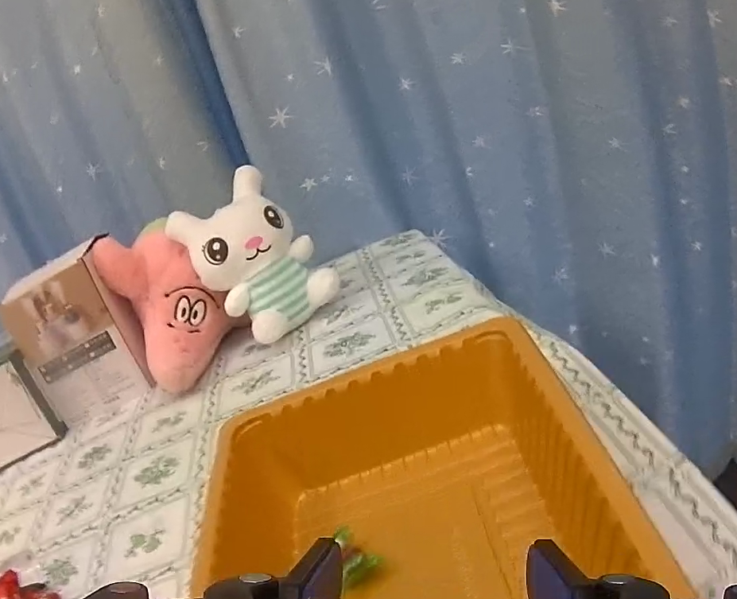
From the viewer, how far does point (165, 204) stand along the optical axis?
835mm

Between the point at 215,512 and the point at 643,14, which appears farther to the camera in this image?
the point at 643,14

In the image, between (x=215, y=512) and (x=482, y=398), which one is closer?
(x=215, y=512)

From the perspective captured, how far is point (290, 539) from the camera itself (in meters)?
0.36

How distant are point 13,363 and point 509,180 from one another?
2.314 feet

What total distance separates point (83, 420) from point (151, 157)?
14.40 inches

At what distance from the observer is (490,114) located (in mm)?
809

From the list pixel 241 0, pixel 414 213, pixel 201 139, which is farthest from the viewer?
pixel 414 213

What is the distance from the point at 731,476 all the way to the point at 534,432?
1.05m

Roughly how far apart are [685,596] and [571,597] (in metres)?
0.11

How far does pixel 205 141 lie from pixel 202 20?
0.17 meters

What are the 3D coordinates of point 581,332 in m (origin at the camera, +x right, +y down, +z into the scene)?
(0.348, 0.048, 0.935)

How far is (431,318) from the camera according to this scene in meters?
0.55

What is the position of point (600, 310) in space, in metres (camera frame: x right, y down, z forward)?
(0.367, 0.010, 0.902)

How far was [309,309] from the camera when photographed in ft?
2.15

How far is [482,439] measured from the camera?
38.1 centimetres

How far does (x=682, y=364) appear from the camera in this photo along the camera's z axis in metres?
0.92

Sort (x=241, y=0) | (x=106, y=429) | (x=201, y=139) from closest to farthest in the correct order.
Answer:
(x=106, y=429)
(x=241, y=0)
(x=201, y=139)

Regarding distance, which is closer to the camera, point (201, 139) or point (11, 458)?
point (11, 458)

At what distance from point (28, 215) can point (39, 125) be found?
18.8cm

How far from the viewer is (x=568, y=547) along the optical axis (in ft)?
0.89

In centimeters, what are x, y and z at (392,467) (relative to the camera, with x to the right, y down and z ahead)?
(1.5, 11.2, 38.8)

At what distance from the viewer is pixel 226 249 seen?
2.018 feet
